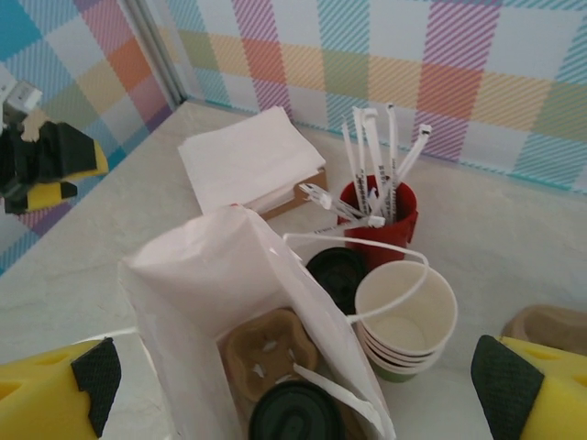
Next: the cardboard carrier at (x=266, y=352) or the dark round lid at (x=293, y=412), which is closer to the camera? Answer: The dark round lid is nearer the lens.
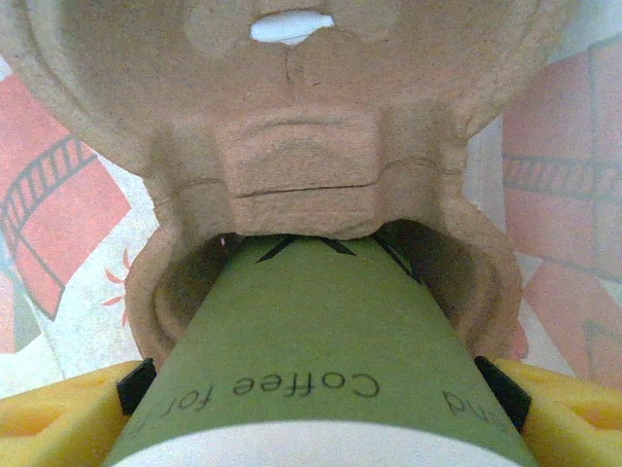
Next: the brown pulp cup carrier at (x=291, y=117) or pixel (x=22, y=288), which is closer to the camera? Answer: The brown pulp cup carrier at (x=291, y=117) is nearer the lens.
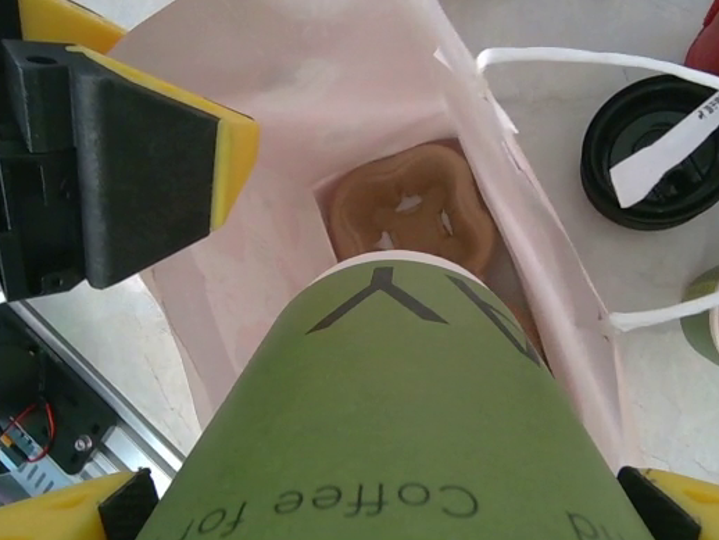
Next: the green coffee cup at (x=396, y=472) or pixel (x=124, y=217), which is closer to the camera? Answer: The green coffee cup at (x=396, y=472) is nearer the lens.
